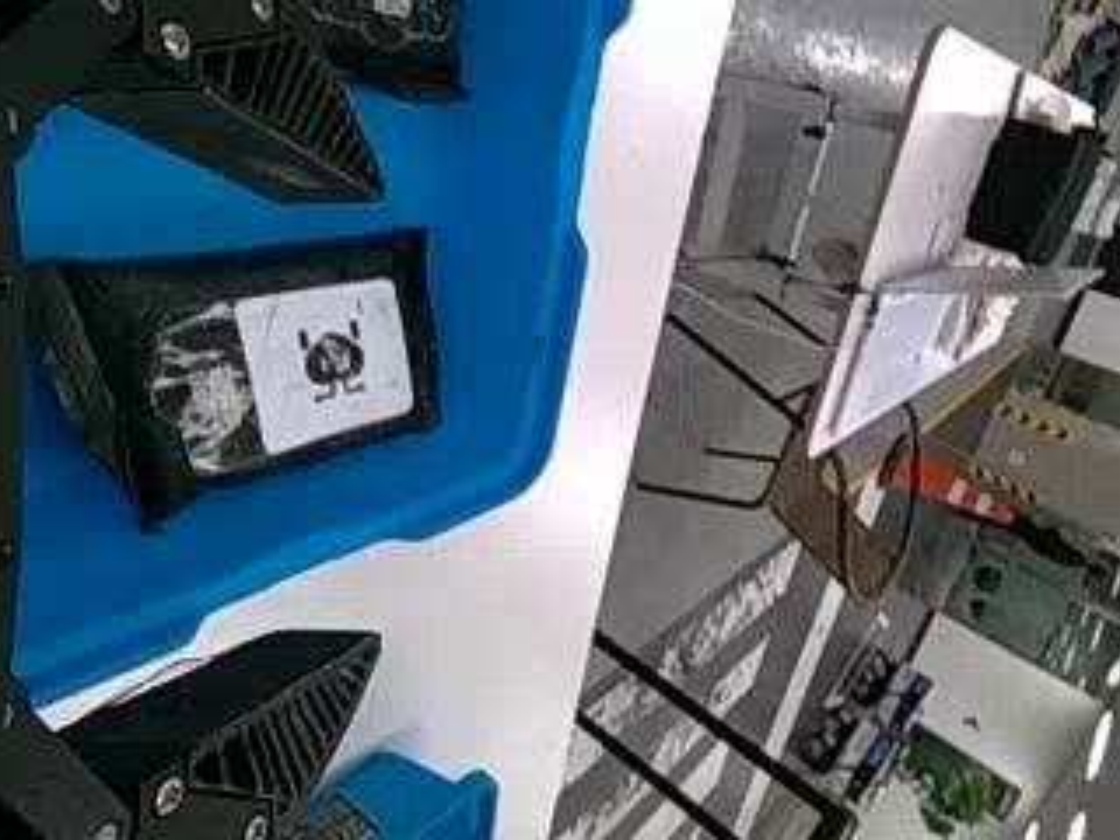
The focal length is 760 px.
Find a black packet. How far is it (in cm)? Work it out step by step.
Location: (239, 362)
Opposite edges: (228, 255), (249, 478)
Size in pixels = √((249 − 228)² + (478 − 255)²) = 224 px
Actual size ≈ 7.8 cm
Distance = focal length × actual size ÷ size in pixels = 760 × 7.8 ÷ 224 = 26.5 cm
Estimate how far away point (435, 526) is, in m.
0.32
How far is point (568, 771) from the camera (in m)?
2.84
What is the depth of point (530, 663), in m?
0.59
